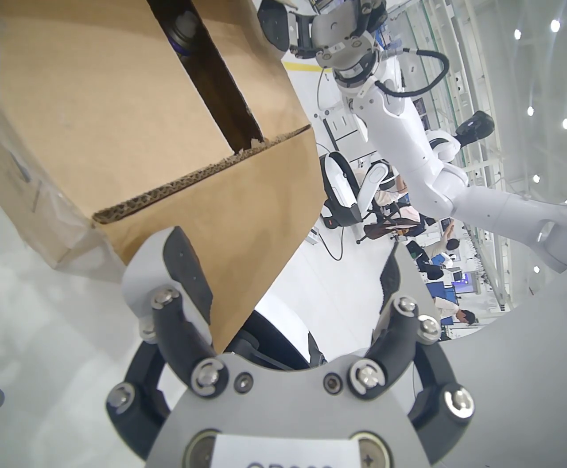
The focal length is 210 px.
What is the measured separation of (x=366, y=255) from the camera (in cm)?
291.6

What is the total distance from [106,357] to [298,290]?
1423mm

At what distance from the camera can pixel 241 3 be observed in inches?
9.26

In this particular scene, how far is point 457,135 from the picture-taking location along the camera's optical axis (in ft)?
5.086

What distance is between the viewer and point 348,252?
8.087 ft

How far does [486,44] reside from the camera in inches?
157.51

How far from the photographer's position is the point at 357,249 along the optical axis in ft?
8.901

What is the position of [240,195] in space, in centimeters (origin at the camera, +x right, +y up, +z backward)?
(-3.7, 3.0, -16.2)

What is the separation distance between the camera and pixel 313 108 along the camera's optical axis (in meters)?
2.658

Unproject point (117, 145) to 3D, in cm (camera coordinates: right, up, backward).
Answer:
(-8.5, 4.4, -10.0)

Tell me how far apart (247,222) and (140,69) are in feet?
0.380

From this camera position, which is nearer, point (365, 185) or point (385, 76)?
point (385, 76)

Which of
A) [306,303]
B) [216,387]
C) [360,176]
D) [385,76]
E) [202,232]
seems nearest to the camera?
[216,387]

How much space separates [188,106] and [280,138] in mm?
120

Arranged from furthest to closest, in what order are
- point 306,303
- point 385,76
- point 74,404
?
point 306,303 → point 385,76 → point 74,404

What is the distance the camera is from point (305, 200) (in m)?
0.272

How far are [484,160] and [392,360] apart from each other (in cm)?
765.1

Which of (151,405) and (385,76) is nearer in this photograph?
(151,405)

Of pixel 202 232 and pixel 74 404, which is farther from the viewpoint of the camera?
pixel 74 404

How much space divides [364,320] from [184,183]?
8.556ft

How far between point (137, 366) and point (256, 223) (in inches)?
4.92

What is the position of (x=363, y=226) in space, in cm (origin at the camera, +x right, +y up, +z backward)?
(101.9, 10.6, -291.5)

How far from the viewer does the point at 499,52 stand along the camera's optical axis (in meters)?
3.953
